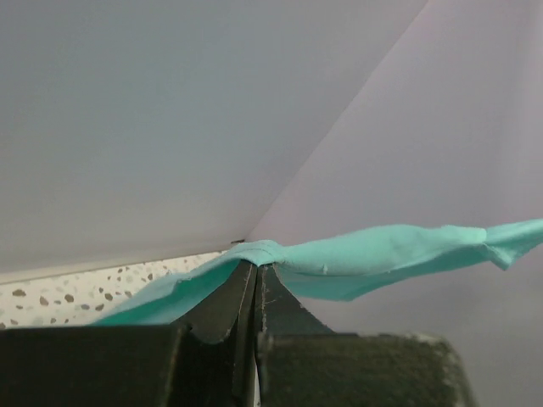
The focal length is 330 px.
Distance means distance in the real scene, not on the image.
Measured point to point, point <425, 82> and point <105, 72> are 68.6 cm apart.
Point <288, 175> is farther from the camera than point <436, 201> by 21.4 cm.
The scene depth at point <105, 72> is 44.3 cm.
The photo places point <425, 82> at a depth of 78.1 cm.
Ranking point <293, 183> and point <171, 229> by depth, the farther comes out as point <293, 183>.
